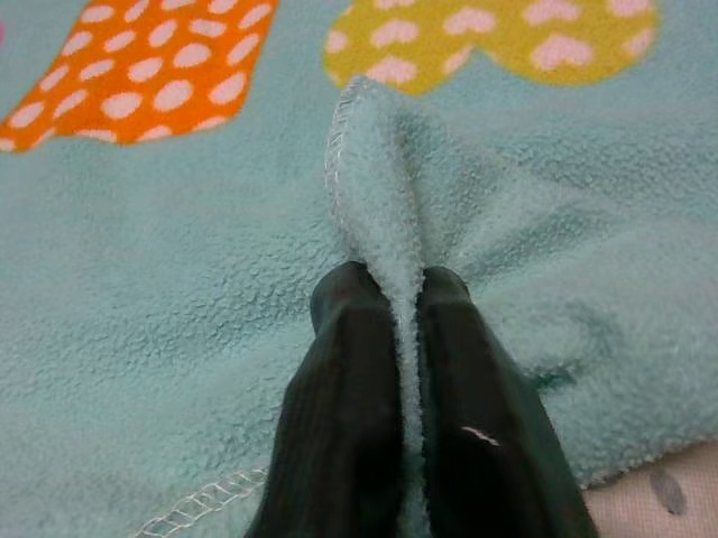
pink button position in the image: Not found.
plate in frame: No.
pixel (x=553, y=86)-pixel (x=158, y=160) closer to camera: pixel (x=553, y=86)
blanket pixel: (x=381, y=169)
